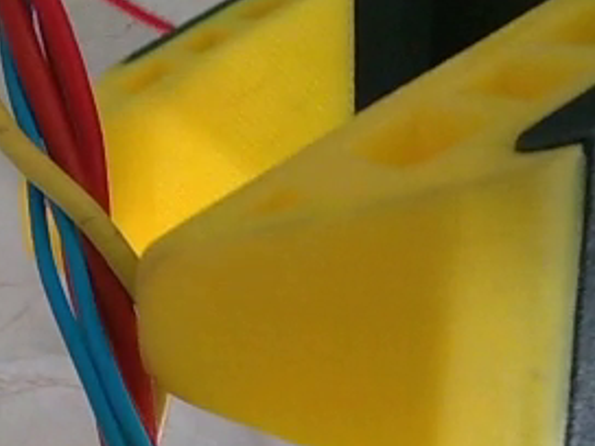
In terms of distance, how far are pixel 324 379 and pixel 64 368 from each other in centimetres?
21.1

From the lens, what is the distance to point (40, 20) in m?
0.09

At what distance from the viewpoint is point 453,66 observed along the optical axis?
0.09m

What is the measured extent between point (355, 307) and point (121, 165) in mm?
49

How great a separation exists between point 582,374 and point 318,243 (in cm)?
2.5

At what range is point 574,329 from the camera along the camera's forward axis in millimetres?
75

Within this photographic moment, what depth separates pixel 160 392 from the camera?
0.09 meters

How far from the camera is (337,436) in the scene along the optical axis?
7.9 centimetres

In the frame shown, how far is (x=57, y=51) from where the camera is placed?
8.6cm

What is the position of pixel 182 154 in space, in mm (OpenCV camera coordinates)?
(-16, -10, 119)

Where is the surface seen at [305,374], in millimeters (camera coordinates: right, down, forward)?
(0, 14, 78)

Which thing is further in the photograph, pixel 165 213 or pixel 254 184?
pixel 165 213

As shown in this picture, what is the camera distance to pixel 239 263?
0.08 metres

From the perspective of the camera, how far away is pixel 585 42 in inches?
3.59

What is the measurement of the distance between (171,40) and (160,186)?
0.097 feet

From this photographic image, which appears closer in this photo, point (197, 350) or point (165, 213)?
point (197, 350)

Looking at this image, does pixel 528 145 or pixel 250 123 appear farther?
pixel 250 123

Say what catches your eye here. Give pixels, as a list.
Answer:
- cables [47,20]
